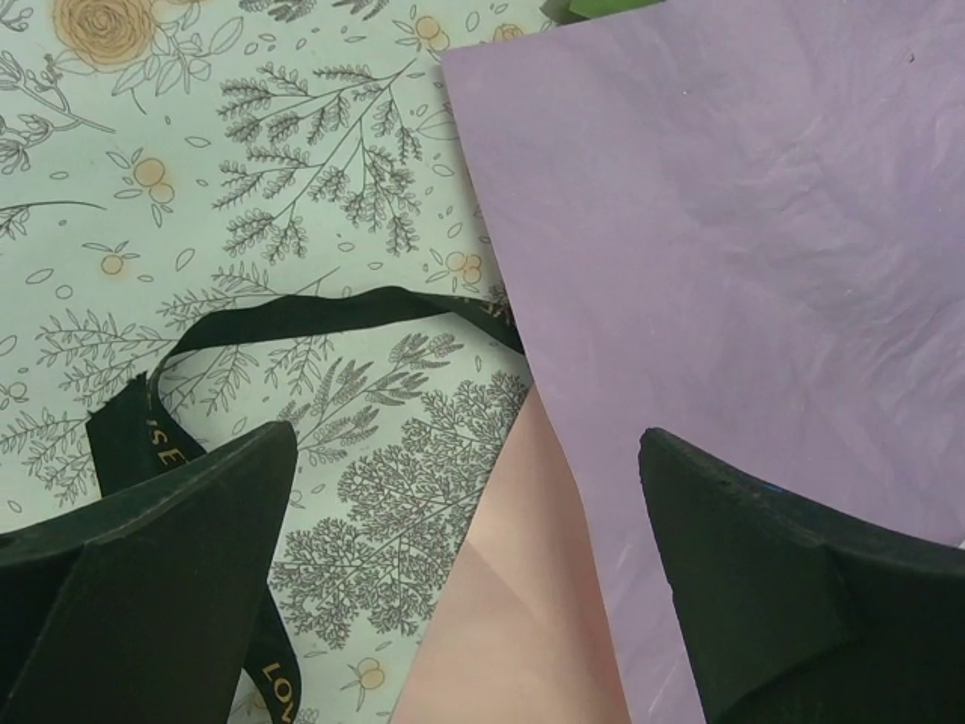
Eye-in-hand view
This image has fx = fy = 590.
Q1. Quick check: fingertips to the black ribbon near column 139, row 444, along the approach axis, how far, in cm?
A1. roughly 5 centimeters

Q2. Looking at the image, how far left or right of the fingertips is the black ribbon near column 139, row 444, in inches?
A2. left: 5 inches

